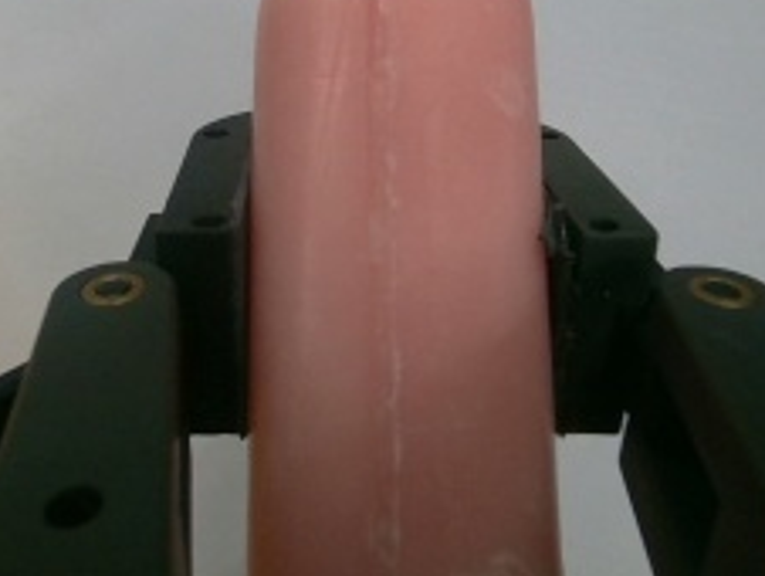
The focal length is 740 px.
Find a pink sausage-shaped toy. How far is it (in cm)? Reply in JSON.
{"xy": [401, 415], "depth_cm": 7.2}
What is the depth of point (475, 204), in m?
0.076
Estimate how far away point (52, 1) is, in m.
0.214
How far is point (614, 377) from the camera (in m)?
0.081
